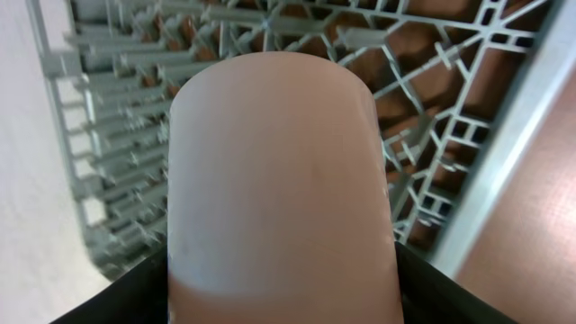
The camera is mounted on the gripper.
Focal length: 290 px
Question: Compare the spot at (312, 138) with the spot at (411, 43): which one is closer to the camera?
Answer: Looks like the spot at (312, 138).

Question: Now determine: the spot at (346, 91) or the spot at (31, 294), which is farther from the camera?
Answer: The spot at (31, 294), I'd say.

Question: Find the distance between the pink cup at (280, 181) and the camera. Use cm.
Answer: Roughly 6.8 cm.

